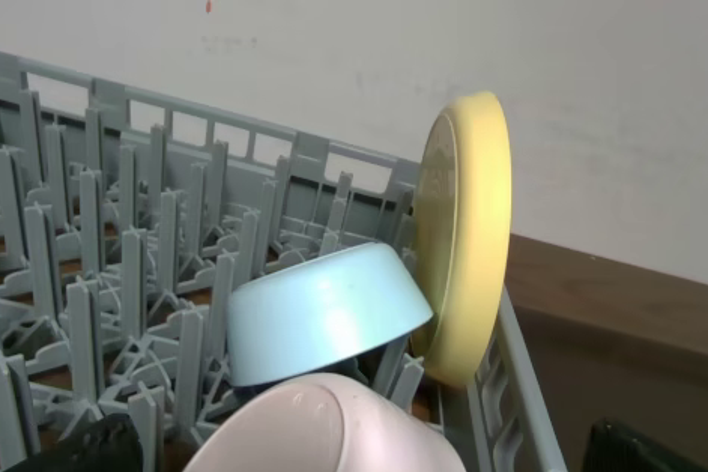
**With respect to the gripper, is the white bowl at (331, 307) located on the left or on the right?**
Left

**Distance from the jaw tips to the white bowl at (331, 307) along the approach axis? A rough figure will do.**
Approximately 13 centimetres

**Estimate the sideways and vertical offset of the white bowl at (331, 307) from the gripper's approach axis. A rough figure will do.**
1 centimetre to the left, then 4 centimetres down

